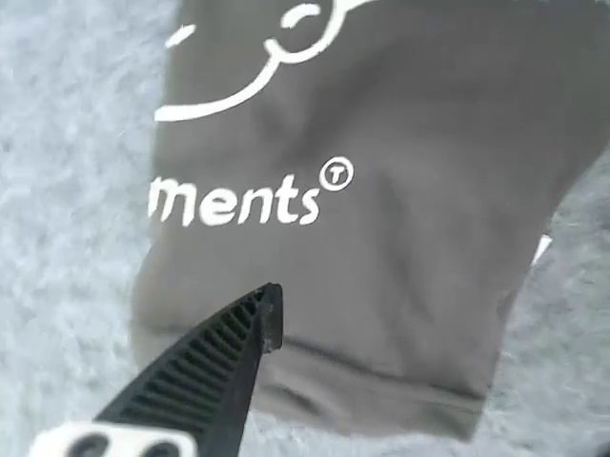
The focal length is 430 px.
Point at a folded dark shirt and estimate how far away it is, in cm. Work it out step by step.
Pixel: (381, 190)
Endpoints: (152, 206), (549, 220)
Size in pixels = sqrt((549 - 152)^2 + (220 - 206)^2) = 397 px
Actual size ≈ 16.2 cm
Distance from the camera = focal length * actual size / size in pixels = 430 * 16.2 / 397 = 17.5 cm
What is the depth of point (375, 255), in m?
0.170
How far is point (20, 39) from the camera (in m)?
0.173
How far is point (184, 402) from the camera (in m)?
0.085
